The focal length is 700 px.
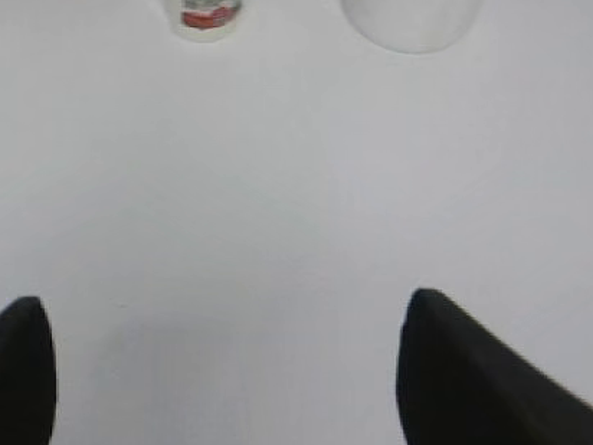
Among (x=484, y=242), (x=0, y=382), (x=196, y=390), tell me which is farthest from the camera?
(x=484, y=242)

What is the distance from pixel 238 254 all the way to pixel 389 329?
8.5 cm

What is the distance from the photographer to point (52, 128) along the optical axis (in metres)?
0.390

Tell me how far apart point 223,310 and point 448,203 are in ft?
0.466

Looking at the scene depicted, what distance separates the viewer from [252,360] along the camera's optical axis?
0.343 metres

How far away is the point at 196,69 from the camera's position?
425 mm

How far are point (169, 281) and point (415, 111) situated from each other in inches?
7.24

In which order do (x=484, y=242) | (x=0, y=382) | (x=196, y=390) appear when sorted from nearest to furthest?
(x=0, y=382) → (x=196, y=390) → (x=484, y=242)

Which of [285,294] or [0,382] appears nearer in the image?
[0,382]

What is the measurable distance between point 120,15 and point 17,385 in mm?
379

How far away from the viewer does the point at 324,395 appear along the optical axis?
341mm

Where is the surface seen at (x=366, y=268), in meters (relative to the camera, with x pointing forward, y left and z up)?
(0.376, -0.036, -0.024)

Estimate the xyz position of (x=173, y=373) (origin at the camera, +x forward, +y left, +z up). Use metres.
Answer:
(0.334, 0.058, -0.072)

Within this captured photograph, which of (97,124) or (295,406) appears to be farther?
(97,124)

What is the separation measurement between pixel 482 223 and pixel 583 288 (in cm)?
6.0

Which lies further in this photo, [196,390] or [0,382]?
[196,390]

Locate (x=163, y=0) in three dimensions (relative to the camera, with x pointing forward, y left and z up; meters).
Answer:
(0.448, 0.086, 0.143)

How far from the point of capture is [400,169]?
1.346 ft

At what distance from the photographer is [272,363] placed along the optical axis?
0.344 meters

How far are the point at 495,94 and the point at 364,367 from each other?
20.0 centimetres

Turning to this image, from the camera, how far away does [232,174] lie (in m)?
0.392

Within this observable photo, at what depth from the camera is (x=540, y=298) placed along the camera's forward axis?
1.257 ft

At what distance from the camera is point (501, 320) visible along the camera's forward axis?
0.374 metres
